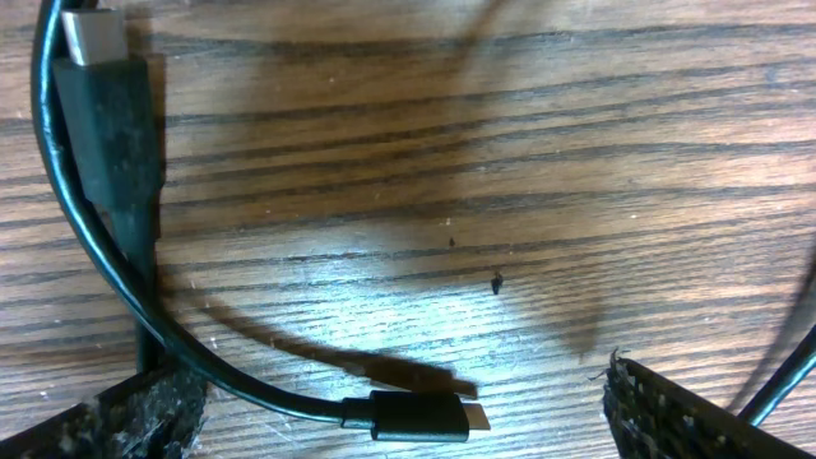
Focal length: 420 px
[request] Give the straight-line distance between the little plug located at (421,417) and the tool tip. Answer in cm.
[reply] 1.1 cm.
